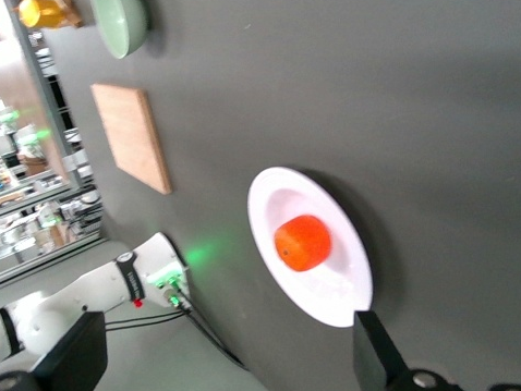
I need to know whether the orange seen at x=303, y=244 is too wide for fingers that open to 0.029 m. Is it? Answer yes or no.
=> Yes.
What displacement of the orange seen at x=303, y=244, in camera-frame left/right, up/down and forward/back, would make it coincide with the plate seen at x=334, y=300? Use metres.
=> right by 0.043, down by 0.076, forward by 0.032
